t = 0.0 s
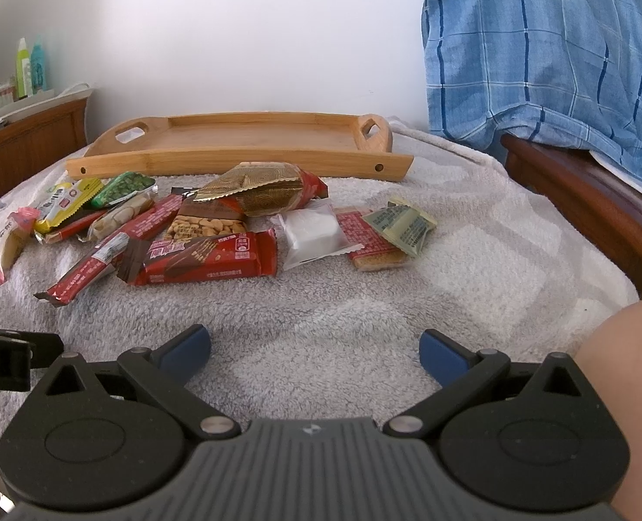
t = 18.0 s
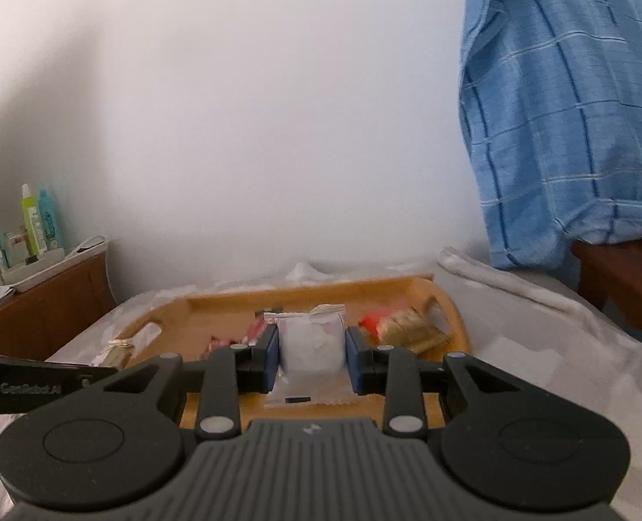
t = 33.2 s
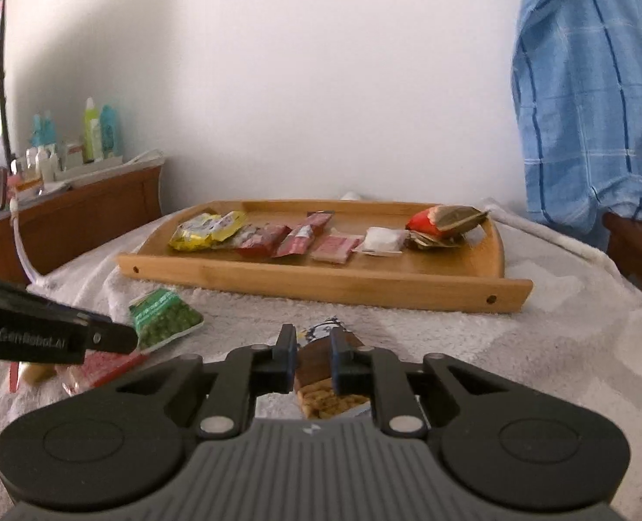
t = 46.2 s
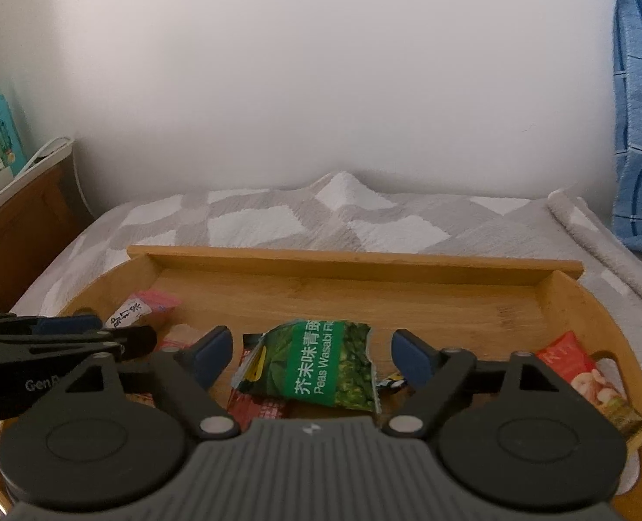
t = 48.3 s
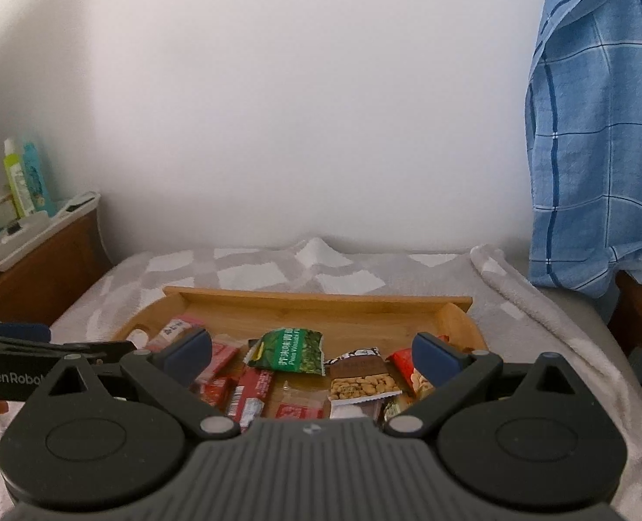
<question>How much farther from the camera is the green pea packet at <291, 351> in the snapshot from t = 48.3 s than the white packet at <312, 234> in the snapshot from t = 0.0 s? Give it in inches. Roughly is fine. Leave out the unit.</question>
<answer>4</answer>
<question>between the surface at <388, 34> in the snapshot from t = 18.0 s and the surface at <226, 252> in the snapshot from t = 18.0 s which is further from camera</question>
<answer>surface at <226, 252> in the snapshot from t = 18.0 s</answer>
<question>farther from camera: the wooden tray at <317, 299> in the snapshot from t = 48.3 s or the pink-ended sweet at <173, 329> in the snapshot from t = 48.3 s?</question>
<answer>wooden tray</answer>
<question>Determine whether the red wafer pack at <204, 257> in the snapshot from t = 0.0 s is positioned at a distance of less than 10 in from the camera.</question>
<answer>yes</answer>
